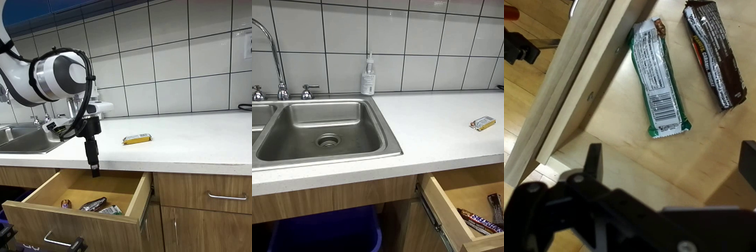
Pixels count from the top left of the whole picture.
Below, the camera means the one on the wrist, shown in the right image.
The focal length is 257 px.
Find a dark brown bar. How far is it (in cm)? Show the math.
Location: (715, 52)
Edge pixels: (698, 58), (730, 47)
Apparent size = √((730 − 698)² + (58 − 47)²) = 34 px
Actual size ≈ 3.6 cm
Distance from the camera = focal length × actual size ÷ apparent size = 257 × 3.6 ÷ 34 = 27.2 cm
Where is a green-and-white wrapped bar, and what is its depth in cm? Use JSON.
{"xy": [659, 80], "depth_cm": 28.6}
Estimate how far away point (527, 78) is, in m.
1.103
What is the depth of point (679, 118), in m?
0.298
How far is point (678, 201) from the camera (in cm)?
34.2
